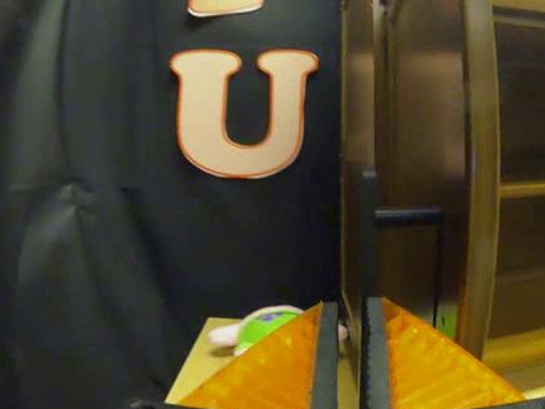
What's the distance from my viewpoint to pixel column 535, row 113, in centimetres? It's about 69.6 centimetres away.
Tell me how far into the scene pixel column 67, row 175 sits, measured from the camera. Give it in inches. 30.9 inches.
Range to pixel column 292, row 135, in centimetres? 84.5 centimetres or so.
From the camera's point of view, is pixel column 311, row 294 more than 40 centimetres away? Yes.
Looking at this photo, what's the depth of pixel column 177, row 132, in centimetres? Estimated at 88.5 centimetres.
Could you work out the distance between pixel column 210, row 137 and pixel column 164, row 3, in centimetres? I'd say 38.5 centimetres.
